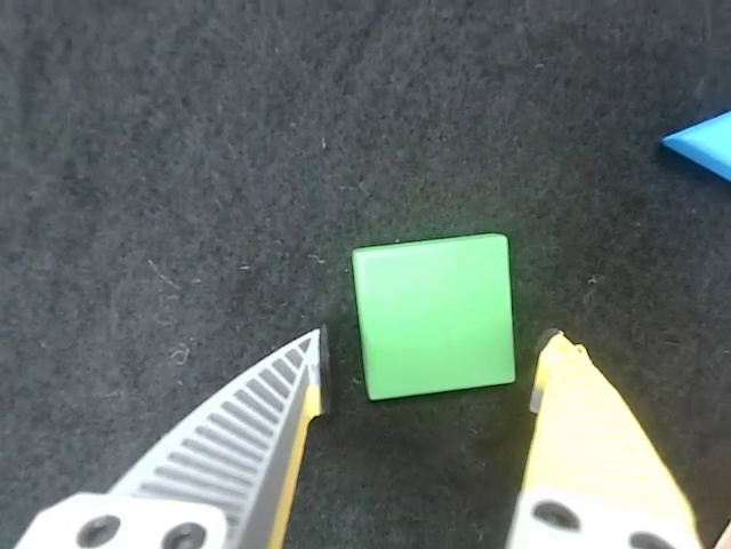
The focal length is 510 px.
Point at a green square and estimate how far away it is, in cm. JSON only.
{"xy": [431, 310], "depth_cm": 12.6}
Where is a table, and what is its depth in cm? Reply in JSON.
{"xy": [171, 173], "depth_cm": 12.9}
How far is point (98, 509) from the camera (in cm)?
7.3
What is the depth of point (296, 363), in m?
0.115
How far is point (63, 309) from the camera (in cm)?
13.0
